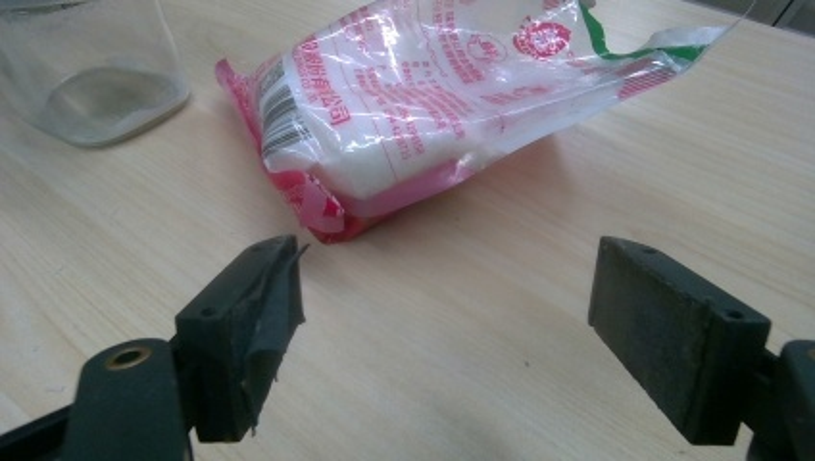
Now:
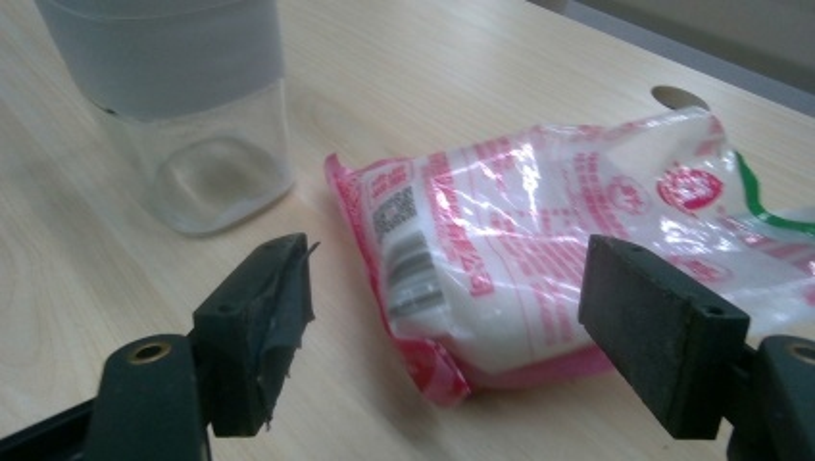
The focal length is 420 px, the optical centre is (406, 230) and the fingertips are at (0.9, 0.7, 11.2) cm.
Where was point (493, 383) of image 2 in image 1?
[368, 211]
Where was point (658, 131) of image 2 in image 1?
out of view
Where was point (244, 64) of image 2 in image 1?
out of view
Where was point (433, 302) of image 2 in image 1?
[299, 137]
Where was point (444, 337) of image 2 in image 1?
[314, 166]
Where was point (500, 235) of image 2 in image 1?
[362, 82]
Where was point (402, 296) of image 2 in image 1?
[272, 136]
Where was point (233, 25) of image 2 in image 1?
out of view
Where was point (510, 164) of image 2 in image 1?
[370, 26]
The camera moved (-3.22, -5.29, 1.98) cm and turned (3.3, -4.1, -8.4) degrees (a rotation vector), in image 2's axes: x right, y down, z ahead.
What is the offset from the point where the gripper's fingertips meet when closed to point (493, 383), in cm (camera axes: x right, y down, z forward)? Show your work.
In image 1: (368, 211)
Lens distortion: small
Without the rotation = (368, 211) rotated by (-3.3, 4.1, 8.4) degrees = (399, 232)
Shift in y = 232 − 383 = -151 px
Pixels from centre = 232 − 230 = 2 px
Depth = (focal length × move down − pixels from centre × move ahead) / shift = (420 × (-5.29) − 2 × 1.98) / (-151) = (-2221.8 − 3.96) / (-151) = -2225.76 / (-151) = 14.7 cm
Right of the camera = (x − centre x) × depth / focal length = (493 − 406) × 14.7 / 420 = 3.0 cm
Down from the camera = (y − centre y) × depth / focal length = (383 − 230) × 14.7 / 420 = 5.4 cm
Offset = (right, down, depth) − fingertips = (3.0, 5.4, 14.7) − (0.9, 0.7, 11.2) = (2.1, 4.7, 3.5) cm
Between the fingers? no
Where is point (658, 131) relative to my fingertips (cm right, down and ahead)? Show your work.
In image 1: out of view, so can't triangulate
Estimated depth ≈ 18.5 cm
Right of the camera = (x − centre x) × depth / focal length = (658 − 406) × 18.5 / 420 = 11.1 cm
Down from the camera = (y − centre y) × depth / focal length = (131 − 230) × 18.5 / 420 = -4.4 cm
Offset = (right, down, depth) − fingertips = (11.1, -4.4, 18.5) − (0.9, 0.7, 11.2) = (10.2, -5.1, 7.3) cm
Between the fingers? no
